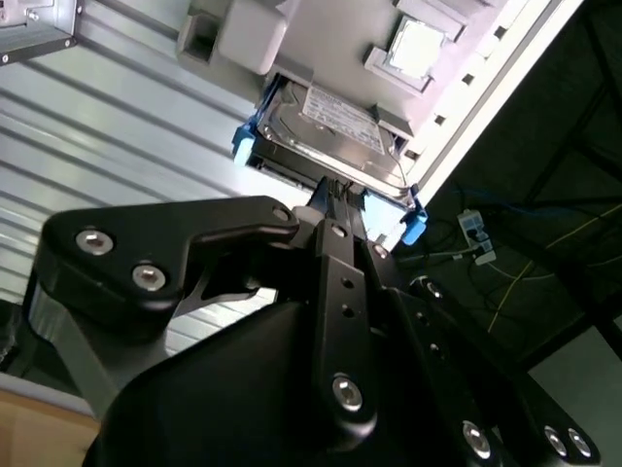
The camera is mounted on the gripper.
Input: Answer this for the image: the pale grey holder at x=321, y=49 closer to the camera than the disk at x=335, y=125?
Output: No.
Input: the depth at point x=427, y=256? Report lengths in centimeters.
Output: From the lens, point x=427, y=256 is about 140.3 centimeters away.
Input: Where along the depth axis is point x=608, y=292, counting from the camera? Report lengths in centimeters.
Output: From where the picture was taken, point x=608, y=292 is about 146.4 centimeters away.
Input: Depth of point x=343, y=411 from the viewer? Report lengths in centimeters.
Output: Relative to the camera, point x=343, y=411 sits at a depth of 6.1 centimeters.
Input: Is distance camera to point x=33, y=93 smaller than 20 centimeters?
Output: No.
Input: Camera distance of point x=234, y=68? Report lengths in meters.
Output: Point x=234, y=68 appears at a camera distance of 0.326 meters.
